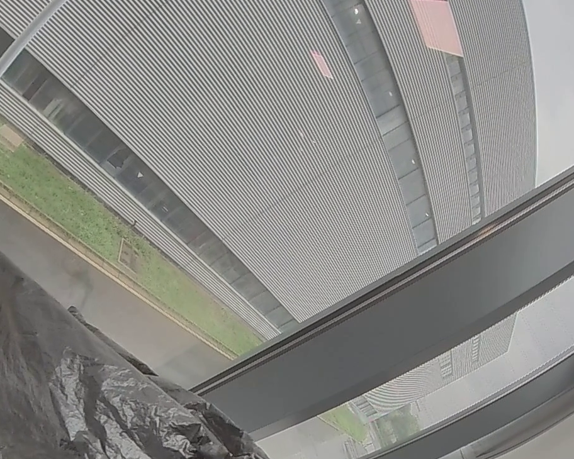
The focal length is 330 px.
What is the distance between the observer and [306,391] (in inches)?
22.98

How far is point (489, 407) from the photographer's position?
1.60m

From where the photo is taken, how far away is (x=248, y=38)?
0.63m

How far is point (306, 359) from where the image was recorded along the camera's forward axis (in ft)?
2.07

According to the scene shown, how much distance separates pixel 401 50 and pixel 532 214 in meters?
0.43

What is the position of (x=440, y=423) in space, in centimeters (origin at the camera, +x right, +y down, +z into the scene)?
(93.7, 104.9, 159.9)

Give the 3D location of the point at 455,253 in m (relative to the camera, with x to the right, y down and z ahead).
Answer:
(0.348, 0.034, 0.657)

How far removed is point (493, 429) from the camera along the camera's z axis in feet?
5.04

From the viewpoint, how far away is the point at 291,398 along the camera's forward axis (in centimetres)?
58.7

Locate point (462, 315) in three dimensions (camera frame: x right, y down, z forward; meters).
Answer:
(0.336, 0.145, 0.577)

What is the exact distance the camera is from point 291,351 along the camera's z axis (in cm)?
66.1

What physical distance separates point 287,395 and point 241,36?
2.342ft

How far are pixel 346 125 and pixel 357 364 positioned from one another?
515 millimetres

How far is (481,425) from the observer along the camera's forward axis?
156.6cm

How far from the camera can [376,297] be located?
0.66m
